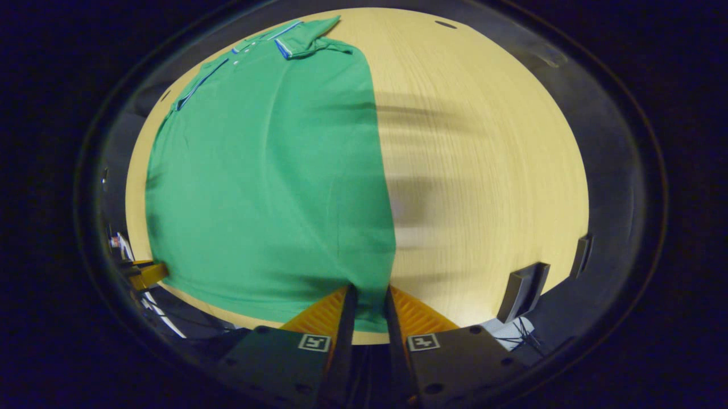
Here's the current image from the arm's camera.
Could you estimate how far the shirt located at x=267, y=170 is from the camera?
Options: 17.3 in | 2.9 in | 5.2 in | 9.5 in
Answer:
5.2 in
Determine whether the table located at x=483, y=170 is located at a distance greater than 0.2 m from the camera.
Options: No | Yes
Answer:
No
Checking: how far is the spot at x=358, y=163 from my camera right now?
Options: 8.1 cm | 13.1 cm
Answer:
13.1 cm
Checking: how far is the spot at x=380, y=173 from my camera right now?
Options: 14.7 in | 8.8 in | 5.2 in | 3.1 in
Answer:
5.2 in
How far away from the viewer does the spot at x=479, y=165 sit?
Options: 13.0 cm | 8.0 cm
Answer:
13.0 cm
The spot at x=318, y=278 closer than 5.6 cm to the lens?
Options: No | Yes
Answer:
No
